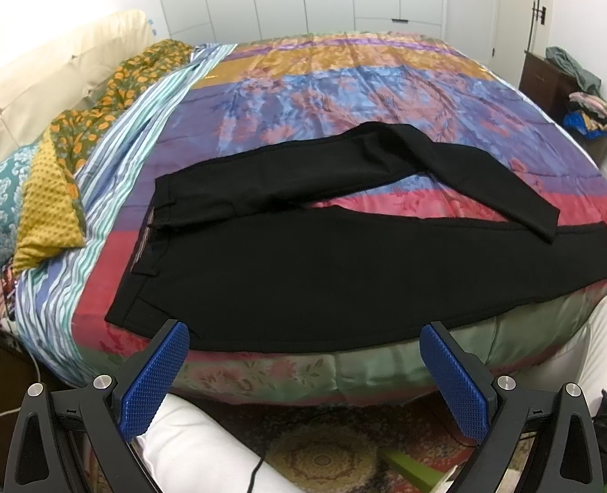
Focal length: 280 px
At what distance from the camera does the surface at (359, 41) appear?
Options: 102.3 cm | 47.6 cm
102.3 cm
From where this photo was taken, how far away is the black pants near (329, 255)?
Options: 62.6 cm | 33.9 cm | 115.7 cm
33.9 cm
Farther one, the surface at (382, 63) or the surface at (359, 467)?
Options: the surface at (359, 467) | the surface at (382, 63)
the surface at (382, 63)
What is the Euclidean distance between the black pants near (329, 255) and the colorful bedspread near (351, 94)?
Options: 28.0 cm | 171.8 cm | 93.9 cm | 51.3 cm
51.3 cm
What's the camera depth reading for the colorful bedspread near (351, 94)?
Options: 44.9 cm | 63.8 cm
63.8 cm
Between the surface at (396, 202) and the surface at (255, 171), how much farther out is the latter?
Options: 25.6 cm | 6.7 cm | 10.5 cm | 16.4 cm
6.7 cm
